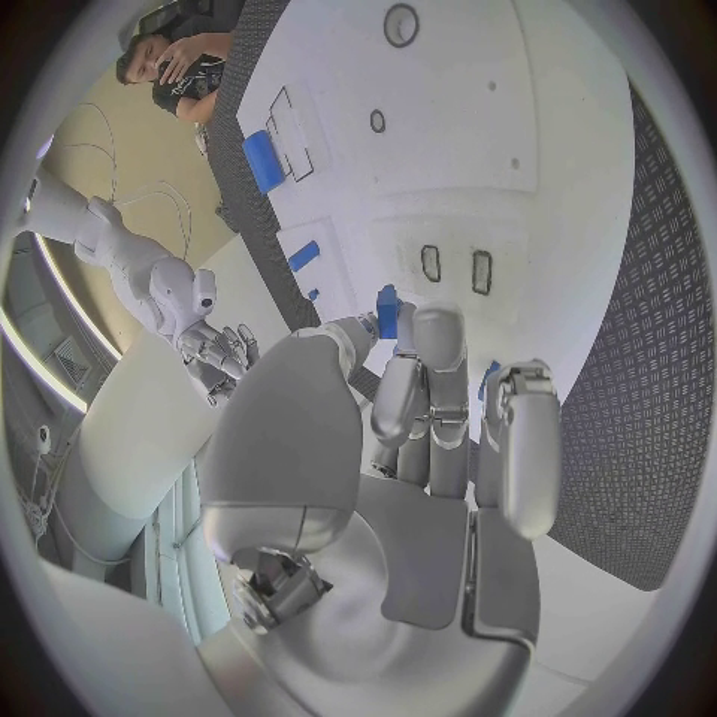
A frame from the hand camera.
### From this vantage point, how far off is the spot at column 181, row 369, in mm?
982

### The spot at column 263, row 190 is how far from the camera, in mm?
190

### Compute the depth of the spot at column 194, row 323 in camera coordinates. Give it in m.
0.251

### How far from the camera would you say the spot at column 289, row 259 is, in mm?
204

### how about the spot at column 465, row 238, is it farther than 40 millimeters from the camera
yes

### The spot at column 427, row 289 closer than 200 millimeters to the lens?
yes

